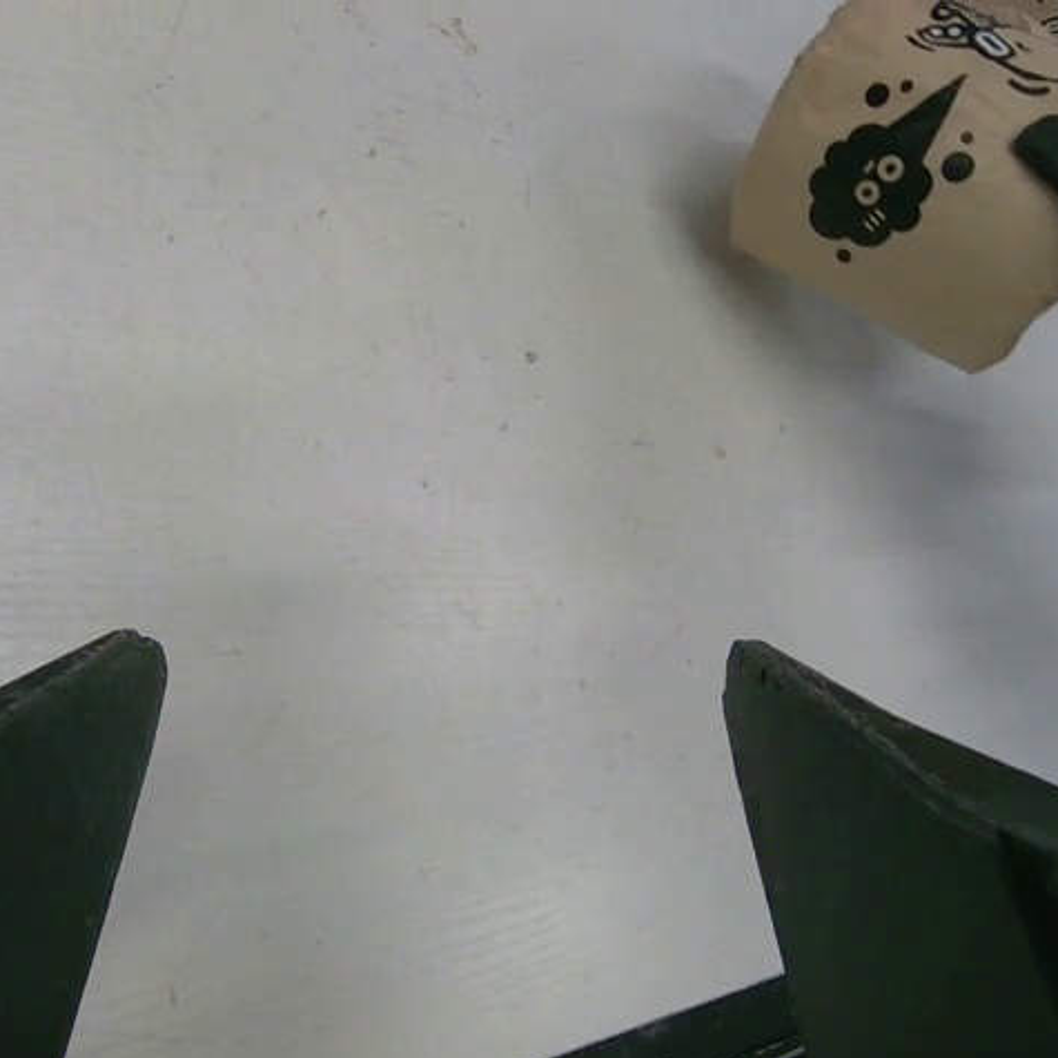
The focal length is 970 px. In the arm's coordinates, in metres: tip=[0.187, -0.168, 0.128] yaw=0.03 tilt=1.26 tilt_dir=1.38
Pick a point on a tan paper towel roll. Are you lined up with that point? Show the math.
Tan paper towel roll: at (892, 210)
Where the gripper would land if it went straight down: (187, 731)
Offset right in the image ≈ 0.199 m
Offset up in the image ≈ 0.185 m
Image right, in the arm's axes = (cos(yaw), sin(yaw)) = (cos(0.03), sin(0.03)) = (1.000, 0.030)
Image up, in the arm's axes = (-sin(yaw), cos(yaw)) = (-0.030, 1.000)
Move = offset right * image right + offset up * image up = 0.199 * (1.000, 0.030) + 0.185 * (-0.030, 1.000) = (0.193, 0.191) m
New position = tip + move = (0.187, -0.168) + (0.193, 0.191) = (0.380, 0.023) m
Length of the move = sqrt(0.193^2 + 0.191^2) = 0.272 m
Lined up (within 0.02 m)? 0.272 >= 0.02, so no
